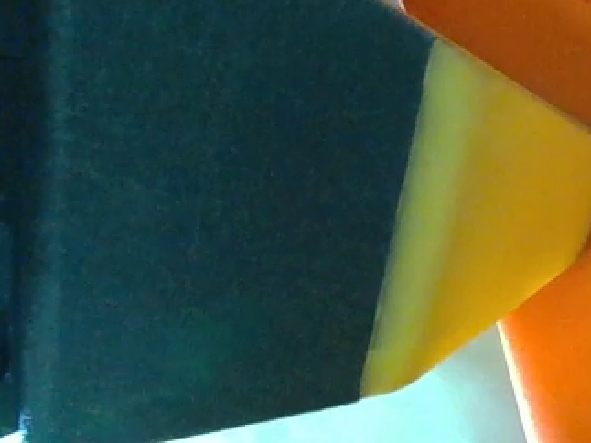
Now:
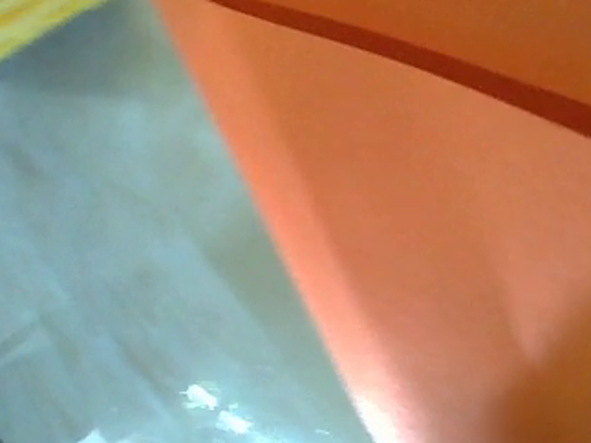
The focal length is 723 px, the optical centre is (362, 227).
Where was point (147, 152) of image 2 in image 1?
hidden
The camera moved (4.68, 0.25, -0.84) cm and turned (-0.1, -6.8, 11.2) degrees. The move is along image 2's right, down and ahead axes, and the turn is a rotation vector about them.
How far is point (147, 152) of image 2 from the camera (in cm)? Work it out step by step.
Match in image 1: hidden, so can't triangulate
Depth by eye ≈ 13.4 cm
